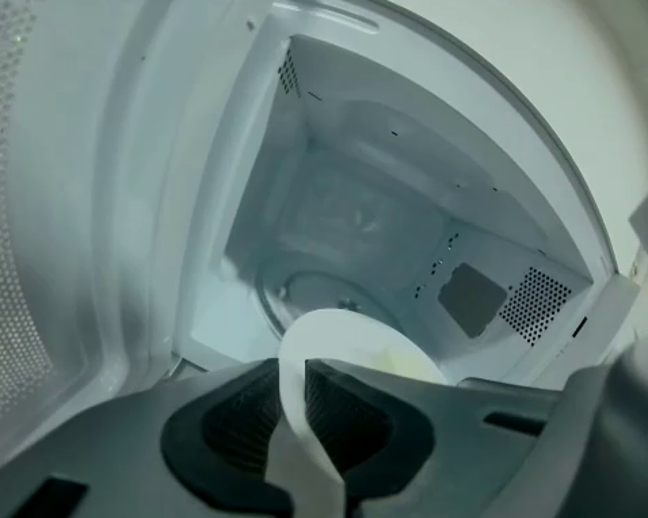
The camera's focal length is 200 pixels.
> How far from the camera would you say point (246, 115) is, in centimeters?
Around 7 cm.
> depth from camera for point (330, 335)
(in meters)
It's roughly 0.15 m from the lens.
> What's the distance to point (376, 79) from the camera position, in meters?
Close to 0.08 m.
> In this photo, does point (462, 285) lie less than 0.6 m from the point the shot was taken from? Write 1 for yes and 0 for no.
1
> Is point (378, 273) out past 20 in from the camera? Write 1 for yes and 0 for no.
0
